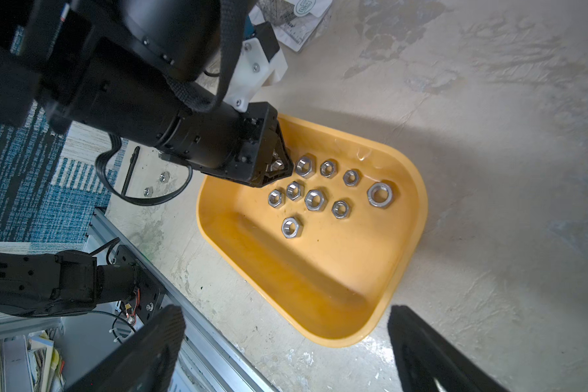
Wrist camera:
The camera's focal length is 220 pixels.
how far forward along the gripper's axis is the yellow tray at pixel (413, 237) relative to the finger tips
Answer in meters.
0.068 m
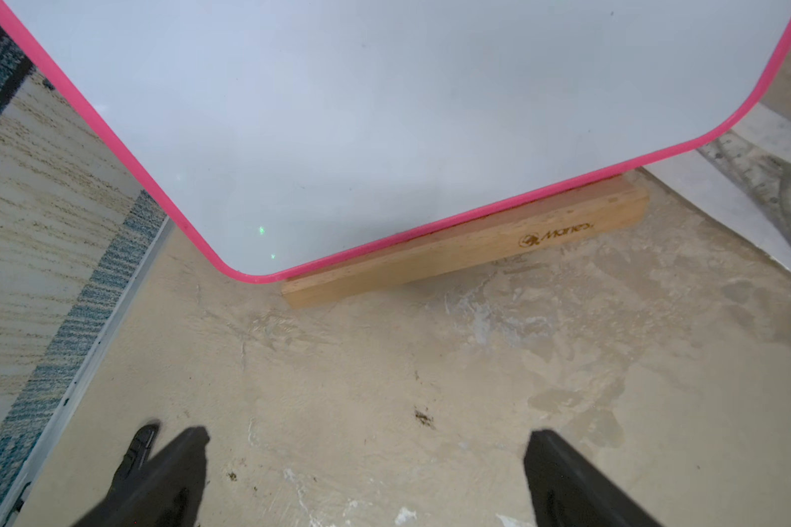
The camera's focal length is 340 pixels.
how far forward along the gripper's axis is the wood block at pixel (468, 246) relative to the finger tips
Answer in meters.
0.094 m
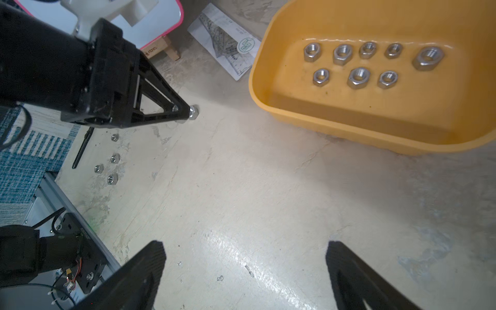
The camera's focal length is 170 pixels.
how far forward along the gripper's axis is the box at pixel (335, 126) relative to the finger tips
Answer in meters.
0.116 m
